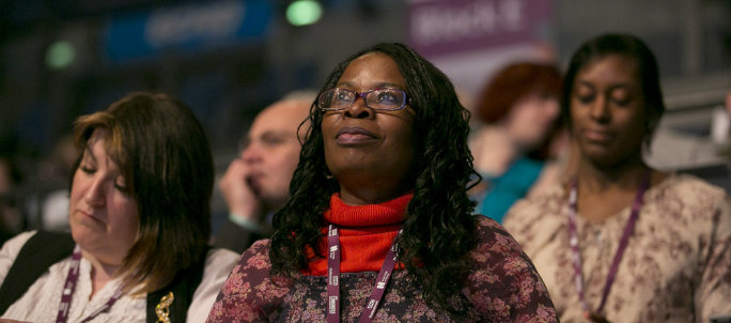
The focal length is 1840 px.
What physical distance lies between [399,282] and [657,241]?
224 cm

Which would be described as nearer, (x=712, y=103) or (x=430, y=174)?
(x=430, y=174)

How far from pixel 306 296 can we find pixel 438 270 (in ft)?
1.17

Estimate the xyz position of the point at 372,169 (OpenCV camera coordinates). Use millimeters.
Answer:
(16, 19, 4276)

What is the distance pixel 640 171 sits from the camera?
657cm

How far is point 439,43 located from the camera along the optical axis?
14459 mm

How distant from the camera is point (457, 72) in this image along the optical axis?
1421 cm

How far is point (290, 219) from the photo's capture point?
450 cm

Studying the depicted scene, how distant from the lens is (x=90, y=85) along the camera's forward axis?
1879cm

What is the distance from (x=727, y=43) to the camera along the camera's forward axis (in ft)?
39.1

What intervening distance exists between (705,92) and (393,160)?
7082mm

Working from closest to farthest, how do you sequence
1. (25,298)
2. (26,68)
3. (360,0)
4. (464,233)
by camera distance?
(464,233)
(25,298)
(360,0)
(26,68)

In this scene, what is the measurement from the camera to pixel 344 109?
4363mm

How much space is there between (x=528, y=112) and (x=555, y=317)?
16.7 feet

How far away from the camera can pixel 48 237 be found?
600 cm

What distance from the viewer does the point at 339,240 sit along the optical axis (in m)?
4.32

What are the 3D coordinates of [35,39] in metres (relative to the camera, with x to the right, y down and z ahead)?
(-3.44, -1.28, 19.23)

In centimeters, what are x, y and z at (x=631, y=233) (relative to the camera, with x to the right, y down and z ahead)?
(91, 25, 635)

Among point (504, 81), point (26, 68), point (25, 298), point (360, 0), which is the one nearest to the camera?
point (25, 298)

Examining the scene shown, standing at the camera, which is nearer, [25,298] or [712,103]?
[25,298]

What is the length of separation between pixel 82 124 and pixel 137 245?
47 cm

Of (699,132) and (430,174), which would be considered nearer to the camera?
(430,174)

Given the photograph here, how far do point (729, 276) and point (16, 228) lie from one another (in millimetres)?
4087
